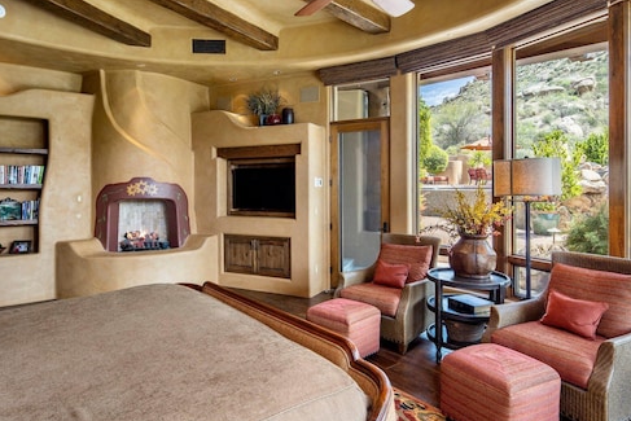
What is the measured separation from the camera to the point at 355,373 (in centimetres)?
163

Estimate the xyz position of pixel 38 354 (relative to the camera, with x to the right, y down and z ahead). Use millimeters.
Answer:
(-1121, 579, 1629)

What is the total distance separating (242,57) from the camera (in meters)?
5.10

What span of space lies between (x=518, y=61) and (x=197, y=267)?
15.1 feet

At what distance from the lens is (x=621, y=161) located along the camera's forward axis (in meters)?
3.07

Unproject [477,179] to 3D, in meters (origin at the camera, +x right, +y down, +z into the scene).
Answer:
(1.72, -0.34, 4.24)

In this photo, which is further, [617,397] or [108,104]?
[108,104]

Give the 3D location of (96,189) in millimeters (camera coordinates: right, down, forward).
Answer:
(-2963, -287, 5357)

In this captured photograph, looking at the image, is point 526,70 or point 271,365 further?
point 526,70

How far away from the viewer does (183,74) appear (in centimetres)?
553

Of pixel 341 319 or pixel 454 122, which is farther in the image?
pixel 454 122

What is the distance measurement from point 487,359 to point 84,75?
5.89m

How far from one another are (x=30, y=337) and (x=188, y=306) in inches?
28.3

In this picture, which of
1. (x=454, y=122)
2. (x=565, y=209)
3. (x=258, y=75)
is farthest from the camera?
(x=258, y=75)

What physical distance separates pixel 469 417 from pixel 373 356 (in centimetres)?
117

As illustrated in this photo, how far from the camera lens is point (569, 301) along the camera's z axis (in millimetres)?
2673

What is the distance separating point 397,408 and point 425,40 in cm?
361

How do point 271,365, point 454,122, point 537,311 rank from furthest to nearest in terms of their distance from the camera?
point 454,122
point 537,311
point 271,365

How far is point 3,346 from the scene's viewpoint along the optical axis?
1724 millimetres

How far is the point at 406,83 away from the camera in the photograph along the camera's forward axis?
15.7 feet

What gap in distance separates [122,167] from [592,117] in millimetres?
5303

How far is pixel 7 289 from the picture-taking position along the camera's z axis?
4.83 m

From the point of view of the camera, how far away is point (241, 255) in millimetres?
5720
